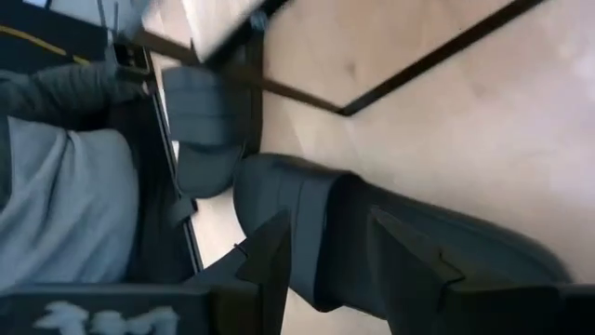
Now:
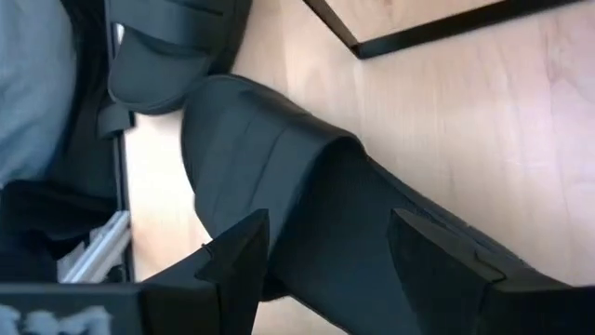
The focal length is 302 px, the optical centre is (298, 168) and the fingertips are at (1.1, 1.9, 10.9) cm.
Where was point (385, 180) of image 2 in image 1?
[388, 196]
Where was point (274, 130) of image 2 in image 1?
[297, 184]
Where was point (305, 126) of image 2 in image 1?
[316, 175]
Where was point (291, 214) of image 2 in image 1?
[325, 236]
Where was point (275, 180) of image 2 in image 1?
[308, 216]
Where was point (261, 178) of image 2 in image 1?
[299, 218]
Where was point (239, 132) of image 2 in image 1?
[276, 191]
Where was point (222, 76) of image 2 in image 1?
[254, 156]
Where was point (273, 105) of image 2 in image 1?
[293, 167]
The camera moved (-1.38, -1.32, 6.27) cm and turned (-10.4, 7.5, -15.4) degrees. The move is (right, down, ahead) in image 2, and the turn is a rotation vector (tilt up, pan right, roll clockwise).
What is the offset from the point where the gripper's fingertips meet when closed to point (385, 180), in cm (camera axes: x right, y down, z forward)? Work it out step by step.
In image 1: (388, 196)
Lens distortion: small
With the camera's turn undone = (388, 196) rotated by (10.4, -7.5, 15.4) degrees = (343, 159)
Parallax in x = 343 - 385 = -42 px
Pixels from centre = 343 - 298 = 45 px
Depth = (focal length * move right - pixels from centre * move ahead) / parallax = (302 * (-1.38) - 45 * 6.27) / (-42) = (-416.76 - 282.15) / (-42) = -698.91 / (-42) = 16.6 cm
Right of the camera = (x - centre x) * depth / focal length = (385 - 298) * 16.6 / 302 = 4.8 cm
Down from the camera = (y - centre y) * depth / focal length = (180 - 168) * 16.6 / 302 = 0.7 cm
Offset = (right, down, depth) - fingertips = (4.8, 0.7, 16.6) - (1.1, 1.9, 10.9) = (3.7, -1.2, 5.7) cm
Between the fingers? no
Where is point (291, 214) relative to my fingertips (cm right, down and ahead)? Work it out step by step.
In image 1: (325, 236)
Lens distortion: small
With the camera's turn undone = (325, 236) rotated by (10.4, -7.5, 15.4) degrees = (274, 180)
Parallax in y = 180 - 214 = -34 px
Pixels from centre = 180 - 168 = 12 px
Depth = (focal length * move down - pixels from centre * move ahead) / parallax = (302 * (-1.32) - 12 * 6.27) / (-34) = (-398.64 - 75.24) / (-34) = -473.88 / (-34) = 13.9 cm
Right of the camera = (x - centre x) * depth / focal length = (291 - 298) * 13.9 / 302 = -0.3 cm
Down from the camera = (y - centre y) * depth / focal length = (214 - 168) * 13.9 / 302 = 2.1 cm
Offset = (right, down, depth) - fingertips = (-0.3, 2.1, 13.9) - (1.1, 1.9, 10.9) = (-1.4, 0.2, 3.0) cm
Between the fingers? no
